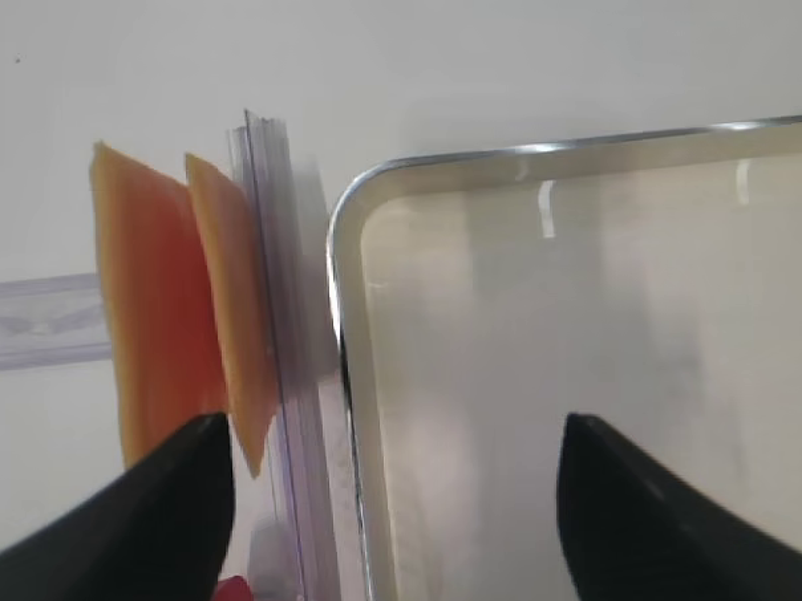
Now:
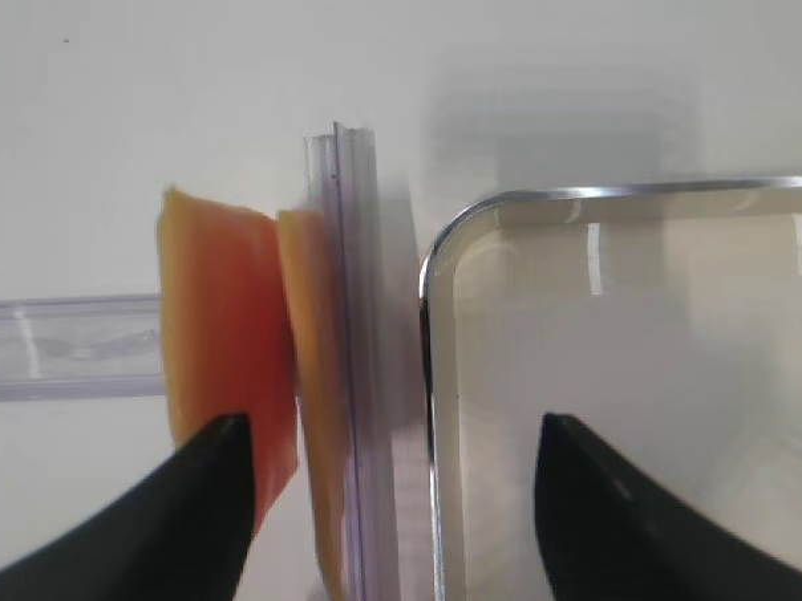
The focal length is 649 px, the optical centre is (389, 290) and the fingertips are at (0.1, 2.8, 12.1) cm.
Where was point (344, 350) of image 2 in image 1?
[269, 309]
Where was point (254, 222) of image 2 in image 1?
[178, 187]
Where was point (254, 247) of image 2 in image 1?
[179, 210]
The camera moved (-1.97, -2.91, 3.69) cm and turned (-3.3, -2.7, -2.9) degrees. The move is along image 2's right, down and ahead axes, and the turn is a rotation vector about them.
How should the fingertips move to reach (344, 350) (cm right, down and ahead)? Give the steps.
Same point in image 1: (269, 309)
Lens distortion: small
Without the rotation = (269, 309) rotated by (3.3, 2.7, 2.9) degrees = (300, 266)
Disparity in y = 266 − 350 = -84 px
Pixels from centre = 266 − 290 = -24 px
Depth = (focal length × move down − pixels from centre × move ahead) ÷ disparity = (649 × (-2.91) − (-24) × 3.69) ÷ (-84) = (-1888.59 − (-88.56)) ÷ (-84) = -1800.03 ÷ (-84) = 21.4 cm
Right of the camera = (x − centre x) × depth ÷ focal length = (344 − 389) × 21.4 ÷ 649 = -1.5 cm
Down from the camera = (y − centre y) × depth ÷ focal length = (350 − 290) × 21.4 ÷ 649 = 2.0 cm
From the fingertips = (right, down, depth) − fingertips = (-1.5, 2.0, 21.4) − (0.1, 2.8, 12.1) = (-1.6, -0.8, 9.3) cm
Would closing now pinch that exact spot? no
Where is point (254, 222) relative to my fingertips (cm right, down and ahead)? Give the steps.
Same point in image 1: (178, 187)
Lens distortion: small
Without the rotation = (178, 187) rotated by (3.3, 2.7, 2.9) degrees = (216, 140)
Disparity in y = 140 − 222 = -82 px
Pixels from centre = 140 − 290 = -150 px
Depth = (focal length × move down − pixels from centre × move ahead) ÷ disparity = (649 × (-2.91) − (-150) × 3.69) ÷ (-82) = (-1888.59 − (-553.5)) ÷ (-82) = -1335.09 ÷ (-82) = 16.3 cm
Right of the camera = (x − centre x) × depth ÷ focal length = (254 − 389) × 16.3 ÷ 649 = -3.4 cm
Down from the camera = (y − centre y) × depth ÷ focal length = (222 − 290) × 16.3 ÷ 649 = -1.7 cm
From the fingertips = (right, down, depth) − fingertips = (-3.4, -1.7, 16.3) − (0.1, 2.8, 12.1) = (-3.5, -4.5, 4.2) cm
Would closing now pinch that exact spot? no
